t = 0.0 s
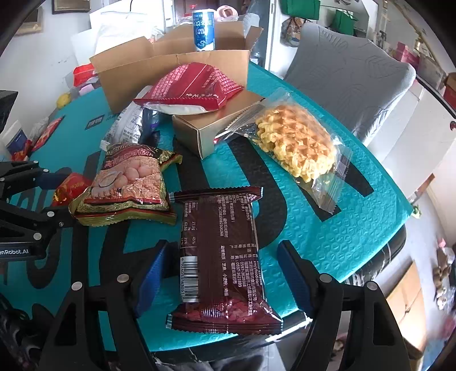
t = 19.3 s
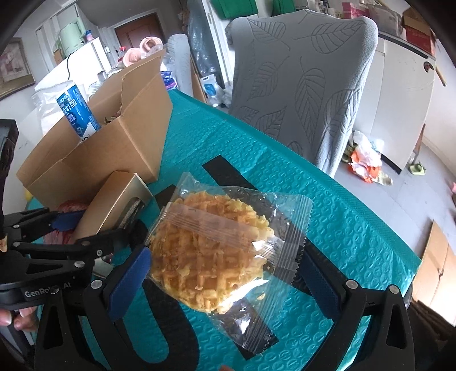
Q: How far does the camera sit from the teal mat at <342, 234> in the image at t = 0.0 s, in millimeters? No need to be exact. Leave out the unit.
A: 118
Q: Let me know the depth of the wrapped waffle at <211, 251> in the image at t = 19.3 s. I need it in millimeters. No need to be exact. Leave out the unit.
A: 98
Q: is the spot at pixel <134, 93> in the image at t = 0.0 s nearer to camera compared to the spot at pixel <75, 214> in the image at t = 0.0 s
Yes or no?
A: No
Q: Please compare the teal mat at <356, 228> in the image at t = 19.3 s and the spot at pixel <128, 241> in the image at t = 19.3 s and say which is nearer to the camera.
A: teal mat at <356, 228> in the image at t = 19.3 s
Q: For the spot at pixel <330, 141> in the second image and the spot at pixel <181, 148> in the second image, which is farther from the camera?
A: spot at pixel <330, 141> in the second image
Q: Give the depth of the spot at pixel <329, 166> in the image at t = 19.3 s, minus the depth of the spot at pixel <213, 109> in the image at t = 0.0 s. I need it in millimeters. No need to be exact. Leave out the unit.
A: 184
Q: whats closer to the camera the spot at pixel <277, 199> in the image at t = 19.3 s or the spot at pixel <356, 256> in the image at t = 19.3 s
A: spot at pixel <356, 256> in the image at t = 19.3 s
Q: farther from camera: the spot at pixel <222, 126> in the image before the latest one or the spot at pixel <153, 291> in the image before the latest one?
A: spot at pixel <222, 126> in the image before the latest one
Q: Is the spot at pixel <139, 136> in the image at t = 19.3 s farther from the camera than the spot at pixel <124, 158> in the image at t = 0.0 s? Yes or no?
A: Yes
